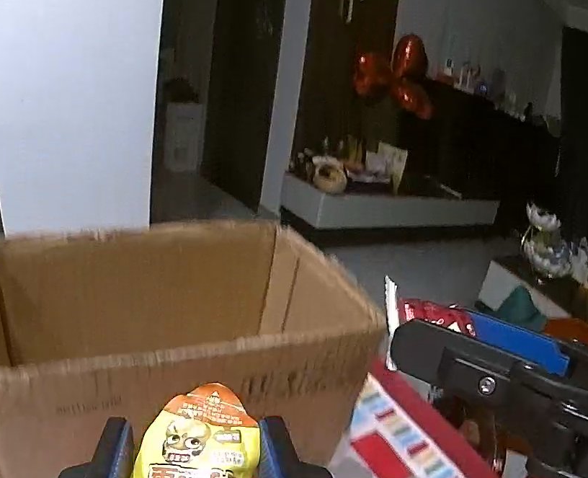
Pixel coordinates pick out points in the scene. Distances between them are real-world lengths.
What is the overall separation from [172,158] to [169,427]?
3.598 metres

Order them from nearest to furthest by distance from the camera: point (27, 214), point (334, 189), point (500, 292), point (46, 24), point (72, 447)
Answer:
point (72, 447), point (46, 24), point (27, 214), point (500, 292), point (334, 189)

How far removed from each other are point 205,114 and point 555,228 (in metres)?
2.722

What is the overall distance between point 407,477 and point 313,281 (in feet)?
0.618

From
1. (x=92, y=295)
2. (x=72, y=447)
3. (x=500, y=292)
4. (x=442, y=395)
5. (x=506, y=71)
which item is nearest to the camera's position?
(x=72, y=447)

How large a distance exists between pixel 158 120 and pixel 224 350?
3445 millimetres

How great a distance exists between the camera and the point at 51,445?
0.581 feet

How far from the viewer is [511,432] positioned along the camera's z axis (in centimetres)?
10.7

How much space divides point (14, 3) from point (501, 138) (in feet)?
11.580

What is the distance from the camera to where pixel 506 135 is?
345.5 cm

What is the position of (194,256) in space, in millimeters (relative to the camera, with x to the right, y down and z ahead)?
(-77, 13, 338)

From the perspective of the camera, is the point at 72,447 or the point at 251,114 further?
the point at 251,114

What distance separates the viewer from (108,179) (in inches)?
51.76

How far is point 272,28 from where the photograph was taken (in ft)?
8.742

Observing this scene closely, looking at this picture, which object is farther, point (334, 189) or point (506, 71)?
point (506, 71)

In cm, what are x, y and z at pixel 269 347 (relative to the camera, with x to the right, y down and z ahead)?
(-1.1, 5.4, 21.5)

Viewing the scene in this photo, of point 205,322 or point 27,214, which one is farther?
point 27,214

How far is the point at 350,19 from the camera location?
7.919 feet

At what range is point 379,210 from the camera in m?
2.644

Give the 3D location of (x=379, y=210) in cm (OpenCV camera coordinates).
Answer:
(51.6, -17.7, 264.3)

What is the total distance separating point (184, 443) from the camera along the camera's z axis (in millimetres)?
103

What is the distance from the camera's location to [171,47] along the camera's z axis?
3435 millimetres

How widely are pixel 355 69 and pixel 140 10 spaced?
5.469 ft
